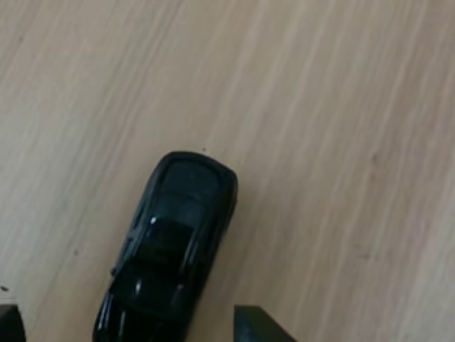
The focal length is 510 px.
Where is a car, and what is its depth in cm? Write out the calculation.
Pixel: (189, 198)
Opposite edges: (122, 246), (206, 278)
Size in the image = √((206 - 122)² + (278 - 246)²) = 90 px
True size ≈ 2.7 cm
Depth = focal length × true size / size in the image = 510 × 2.7 / 90 = 15.3 cm
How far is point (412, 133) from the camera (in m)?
0.17
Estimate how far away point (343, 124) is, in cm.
17.1
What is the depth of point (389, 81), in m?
0.17
